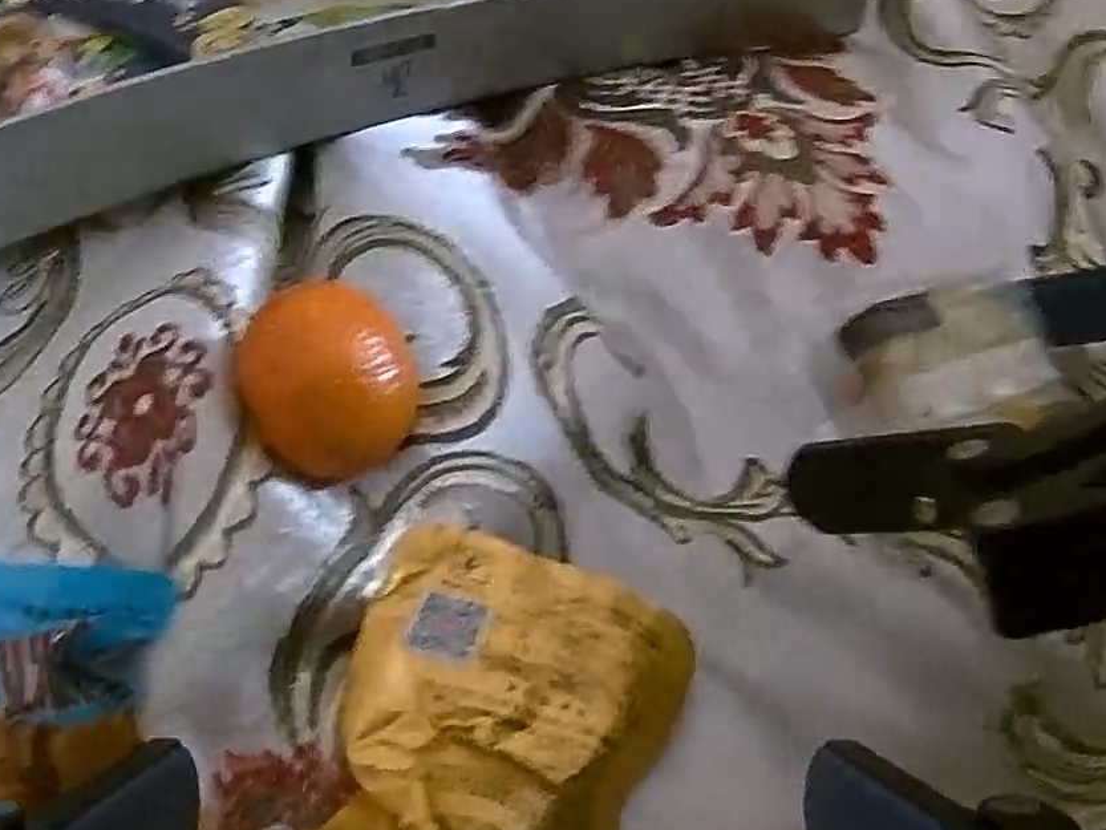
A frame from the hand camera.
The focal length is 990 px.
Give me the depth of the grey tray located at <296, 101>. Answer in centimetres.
In this image, the depth of the grey tray located at <296, 101> is roughly 23.0 centimetres.

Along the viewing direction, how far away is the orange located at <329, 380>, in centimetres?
The camera is separated from the orange located at <329, 380> by 17.4 centimetres.

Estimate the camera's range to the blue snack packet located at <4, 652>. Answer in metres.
Measured from the camera, the blue snack packet located at <4, 652> is 0.155 metres away.

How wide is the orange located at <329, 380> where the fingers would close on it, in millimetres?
To grasp the orange located at <329, 380>, the gripper must open about 34 millimetres.

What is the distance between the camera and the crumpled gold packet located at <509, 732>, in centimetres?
Seen from the camera, the crumpled gold packet located at <509, 732> lies at a depth of 16.3 centimetres.

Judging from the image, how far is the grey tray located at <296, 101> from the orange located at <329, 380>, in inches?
The direct distance between the grey tray located at <296, 101> and the orange located at <329, 380> works out to 3.9 inches.

